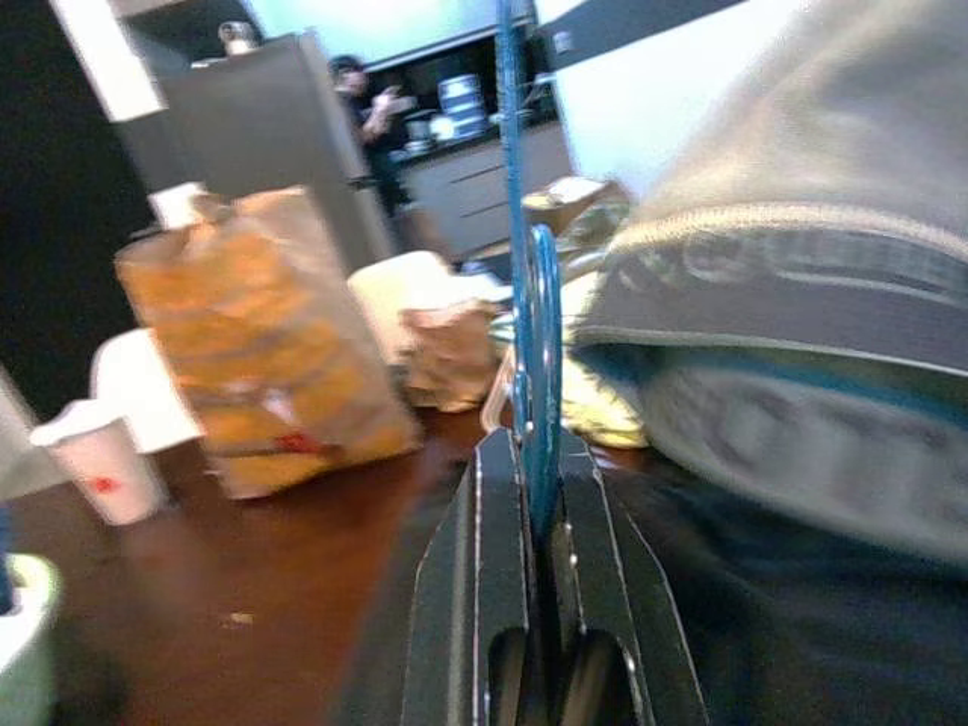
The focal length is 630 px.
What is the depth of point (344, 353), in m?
0.579
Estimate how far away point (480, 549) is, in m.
0.074
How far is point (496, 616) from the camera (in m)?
0.066
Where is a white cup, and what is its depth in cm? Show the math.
Location: (88, 439)
Edges: (62, 413), (154, 512)
Size in the image = sqrt((154 - 62)**2 + (512 - 413)**2) = 135 px
True size ~ 14.5 cm
Depth = focal length * true size / size in the image = 630 * 14.5 / 135 = 67.7 cm
